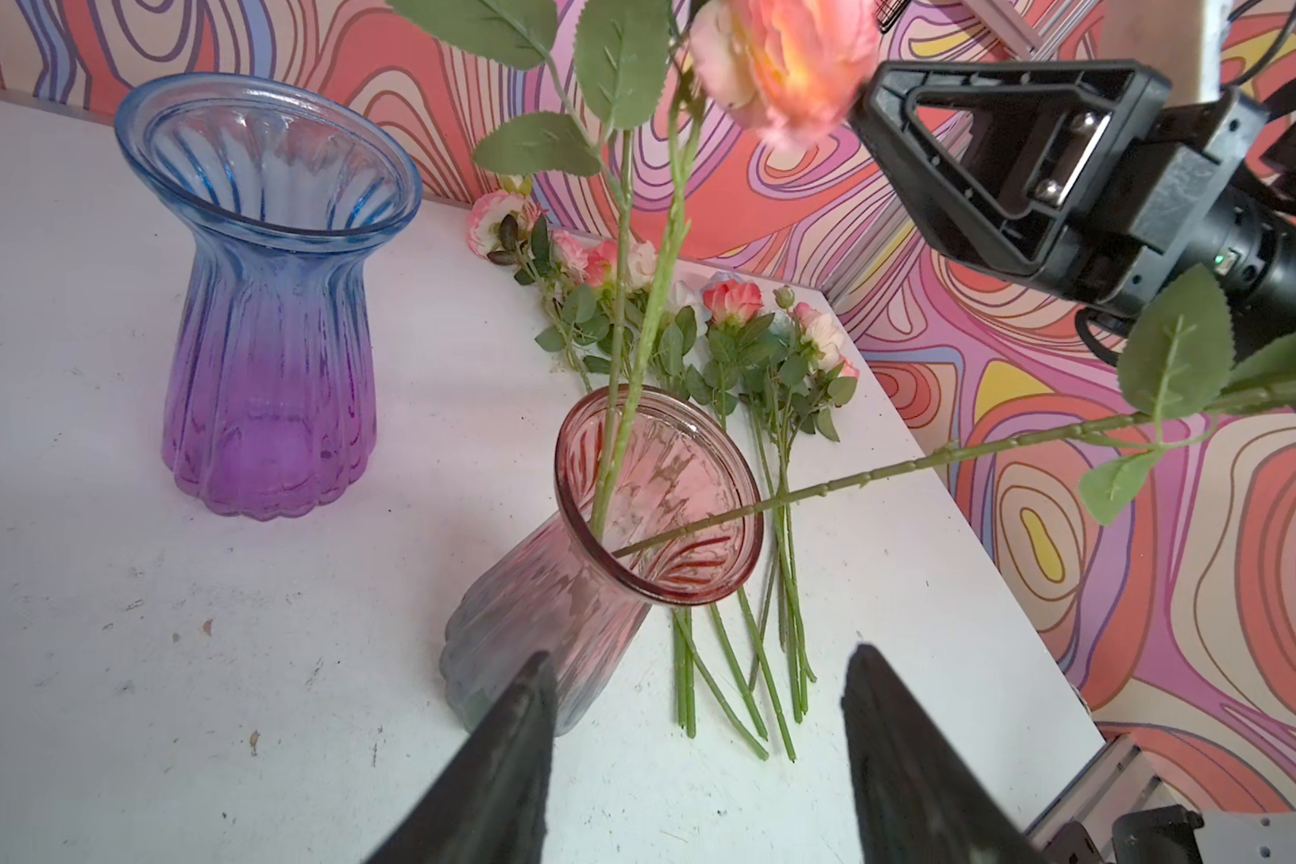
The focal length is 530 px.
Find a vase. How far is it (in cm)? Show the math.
Location: (287, 183)
Opposite edges: (257, 78), (317, 504)
Apparent span = sqrt((317 - 257)^2 + (504 - 78)^2) = 430 px
Physical span: about 22.2 cm
Distance from the camera = focal length * physical span / apparent span = 530 * 22.2 / 430 = 27.4 cm
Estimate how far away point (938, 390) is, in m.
0.867
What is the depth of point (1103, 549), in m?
0.675
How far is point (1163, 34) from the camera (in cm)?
18.8
